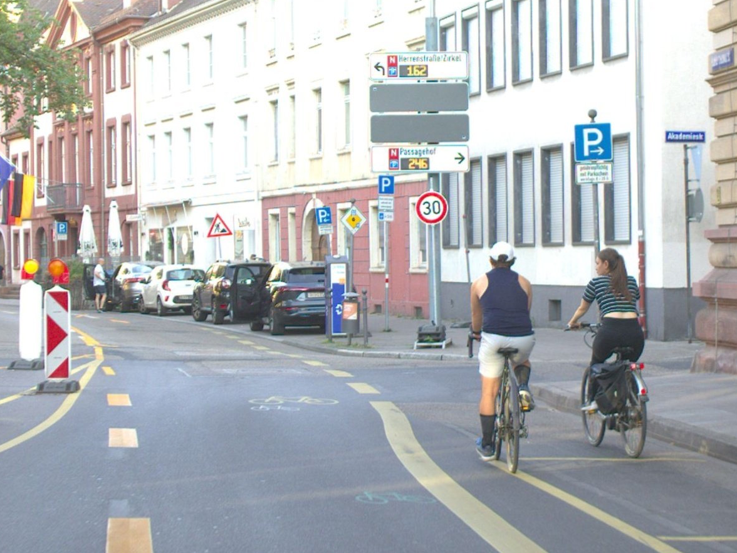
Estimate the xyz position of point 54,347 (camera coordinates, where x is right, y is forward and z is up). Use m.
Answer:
(-4.41, 30.08, -0.99)

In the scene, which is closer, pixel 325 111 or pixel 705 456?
pixel 705 456

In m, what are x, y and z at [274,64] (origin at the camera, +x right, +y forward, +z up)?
(-3.06, 69.44, 6.80)

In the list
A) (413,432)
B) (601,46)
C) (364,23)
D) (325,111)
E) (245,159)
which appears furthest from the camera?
(245,159)

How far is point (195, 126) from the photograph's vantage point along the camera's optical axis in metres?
78.7

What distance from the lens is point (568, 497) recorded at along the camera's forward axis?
14.1m

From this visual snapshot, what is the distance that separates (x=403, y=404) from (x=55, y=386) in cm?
433

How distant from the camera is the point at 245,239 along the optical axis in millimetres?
73010

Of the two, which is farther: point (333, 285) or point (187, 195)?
point (187, 195)

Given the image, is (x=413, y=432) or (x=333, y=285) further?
(x=333, y=285)

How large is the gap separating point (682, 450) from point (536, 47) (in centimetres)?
2905

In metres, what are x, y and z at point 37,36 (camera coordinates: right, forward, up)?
(-8.16, 52.73, 5.89)

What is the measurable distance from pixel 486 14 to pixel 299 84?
17.8 metres

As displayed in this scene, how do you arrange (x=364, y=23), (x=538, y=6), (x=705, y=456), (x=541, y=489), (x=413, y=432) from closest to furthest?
(x=541, y=489) < (x=705, y=456) < (x=413, y=432) < (x=538, y=6) < (x=364, y=23)

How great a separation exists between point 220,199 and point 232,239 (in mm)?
1483

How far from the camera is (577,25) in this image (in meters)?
43.6

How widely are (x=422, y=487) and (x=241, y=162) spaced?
59.3 m

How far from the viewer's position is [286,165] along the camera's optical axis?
68.5 metres

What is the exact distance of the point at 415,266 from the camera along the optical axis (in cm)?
5549

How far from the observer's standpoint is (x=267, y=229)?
7089cm

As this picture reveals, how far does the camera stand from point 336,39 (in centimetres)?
6237

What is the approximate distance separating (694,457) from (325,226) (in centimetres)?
4664

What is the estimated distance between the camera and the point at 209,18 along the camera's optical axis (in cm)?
7654
